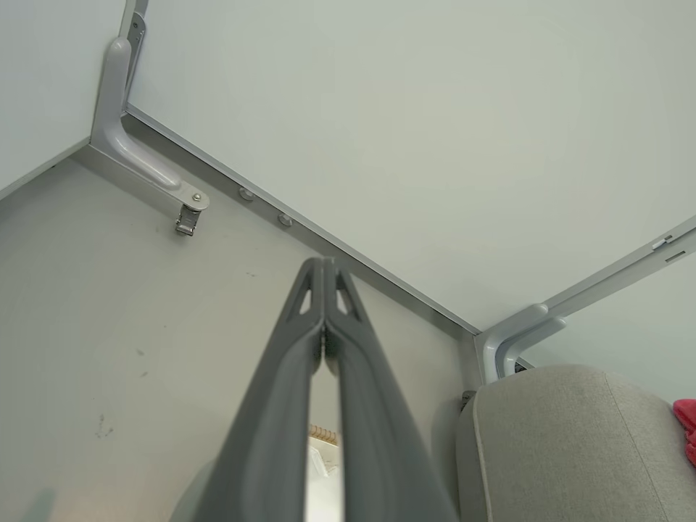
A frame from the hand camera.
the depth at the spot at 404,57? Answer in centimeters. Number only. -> 52.6
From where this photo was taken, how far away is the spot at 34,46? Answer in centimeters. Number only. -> 30.6
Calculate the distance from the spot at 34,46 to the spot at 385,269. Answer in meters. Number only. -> 0.679
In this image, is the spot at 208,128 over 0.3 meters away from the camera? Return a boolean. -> true
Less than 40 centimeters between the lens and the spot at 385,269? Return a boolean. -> false
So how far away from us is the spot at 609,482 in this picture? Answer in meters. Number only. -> 0.446
